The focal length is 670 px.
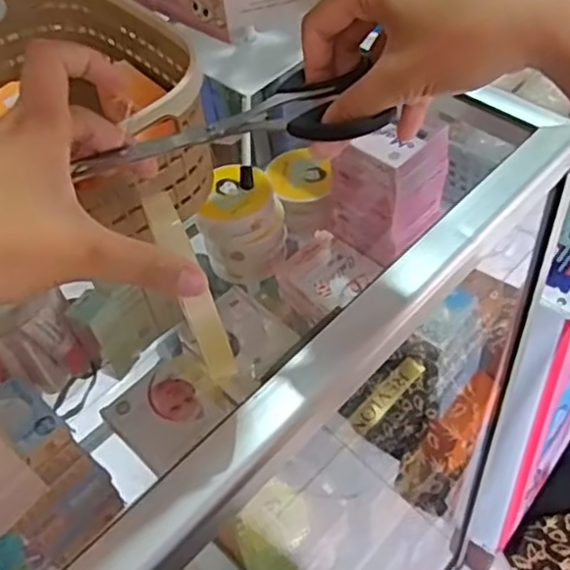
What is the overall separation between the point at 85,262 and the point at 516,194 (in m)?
0.282

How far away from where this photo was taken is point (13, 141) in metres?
0.263

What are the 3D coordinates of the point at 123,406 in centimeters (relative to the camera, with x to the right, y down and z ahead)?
(-13.6, 10.2, 59.7)

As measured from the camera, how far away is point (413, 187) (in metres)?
0.574

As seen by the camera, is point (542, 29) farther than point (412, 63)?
No

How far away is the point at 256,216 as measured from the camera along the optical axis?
639mm

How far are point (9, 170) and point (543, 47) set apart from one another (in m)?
0.208

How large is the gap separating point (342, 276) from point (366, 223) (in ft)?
0.186

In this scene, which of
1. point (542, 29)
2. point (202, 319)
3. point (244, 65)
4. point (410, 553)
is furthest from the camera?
point (410, 553)

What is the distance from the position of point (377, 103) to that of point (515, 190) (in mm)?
177

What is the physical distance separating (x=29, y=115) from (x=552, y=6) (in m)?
0.207

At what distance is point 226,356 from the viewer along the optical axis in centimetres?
32.1

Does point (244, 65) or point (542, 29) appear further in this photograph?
point (244, 65)

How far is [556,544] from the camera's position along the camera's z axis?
1.252m

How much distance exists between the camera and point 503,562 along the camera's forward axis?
1.241 m

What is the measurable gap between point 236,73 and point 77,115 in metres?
0.199

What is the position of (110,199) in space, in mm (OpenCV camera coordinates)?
(-98, -49, 386)

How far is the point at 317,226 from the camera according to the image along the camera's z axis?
68.4 cm

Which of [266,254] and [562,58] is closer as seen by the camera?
[562,58]

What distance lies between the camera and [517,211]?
0.428 m

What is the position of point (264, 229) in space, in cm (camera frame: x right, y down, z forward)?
(-1.9, -5.5, 65.0)

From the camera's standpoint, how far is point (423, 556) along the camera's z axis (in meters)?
1.127

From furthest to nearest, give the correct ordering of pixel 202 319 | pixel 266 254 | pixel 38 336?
pixel 266 254, pixel 38 336, pixel 202 319
